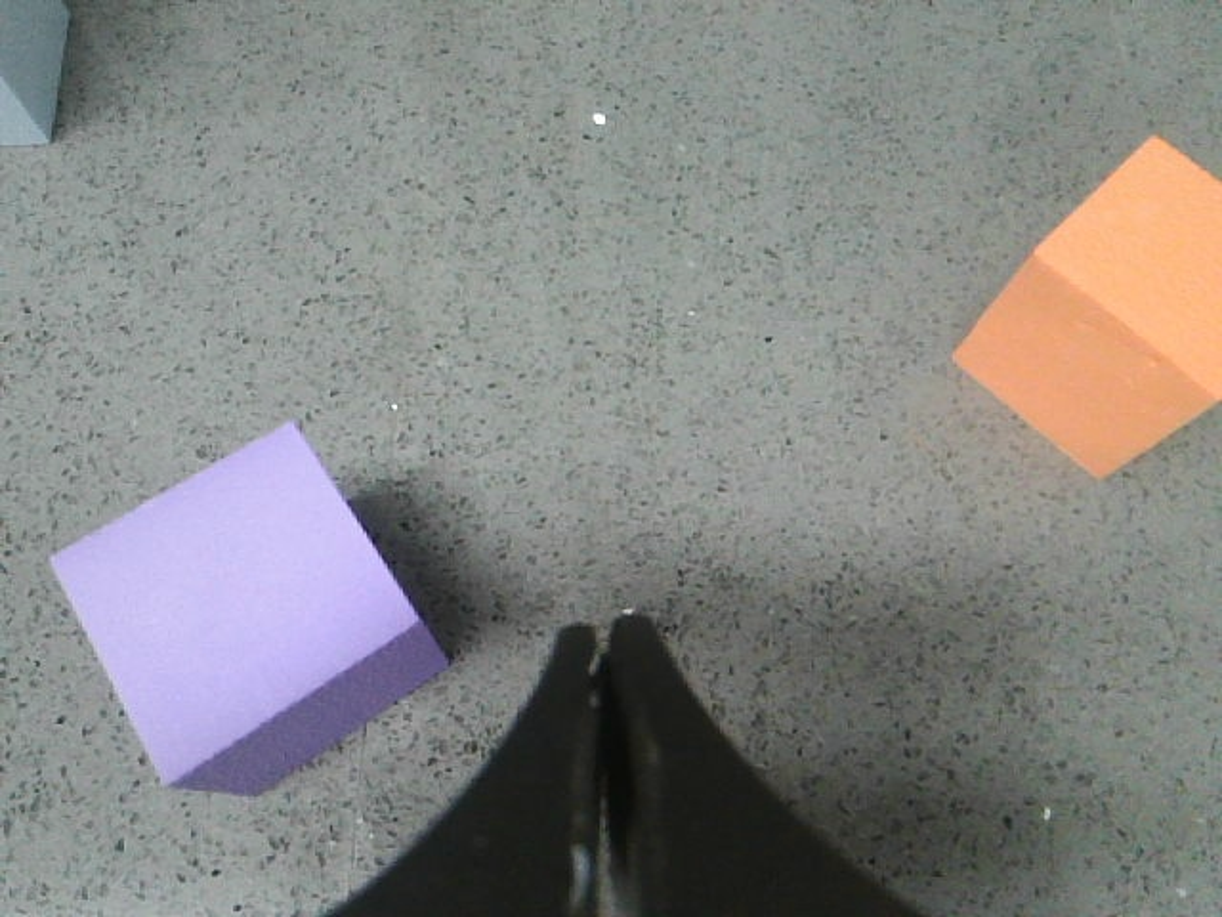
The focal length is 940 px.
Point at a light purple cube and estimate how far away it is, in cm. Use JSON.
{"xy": [252, 629], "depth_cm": 20.9}
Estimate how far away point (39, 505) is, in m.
0.279
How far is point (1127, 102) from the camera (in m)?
0.356
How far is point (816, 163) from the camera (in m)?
0.339
